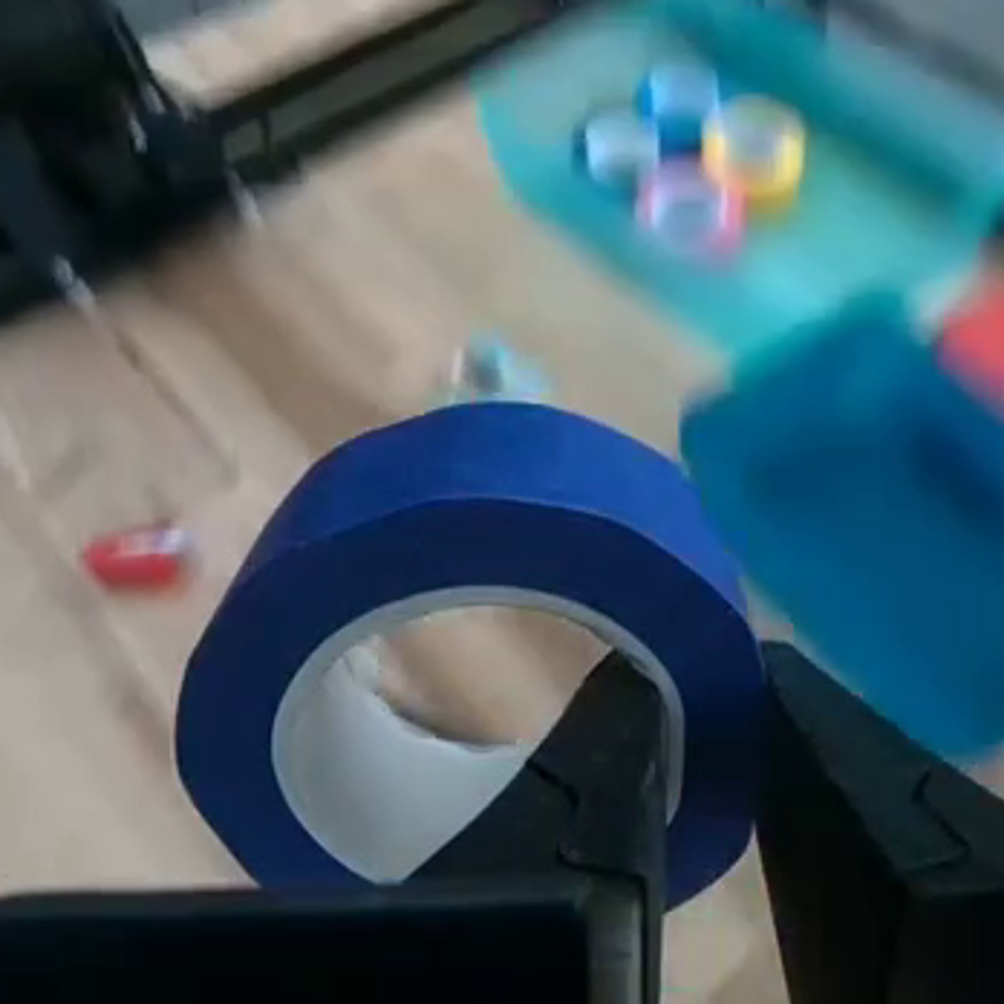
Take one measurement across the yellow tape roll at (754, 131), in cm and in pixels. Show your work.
Physical size ≈ 5.8 cm
Edges: (706, 149), (803, 158)
Size in the image = √((803 − 706)² + (158 − 149)²) = 97 px
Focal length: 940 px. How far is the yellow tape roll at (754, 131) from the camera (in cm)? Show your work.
Distance from the camera = focal length × physical size / size in the image = 940 × 5.8 / 97 = 56.2 cm
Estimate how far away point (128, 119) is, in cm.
50.9
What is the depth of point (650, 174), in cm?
54.7
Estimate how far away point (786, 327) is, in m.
0.518
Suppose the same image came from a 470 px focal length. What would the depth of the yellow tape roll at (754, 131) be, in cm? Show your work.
Distance from the camera = focal length × physical size / size in the image = 470 × 5.8 / 97 = 28.1 cm
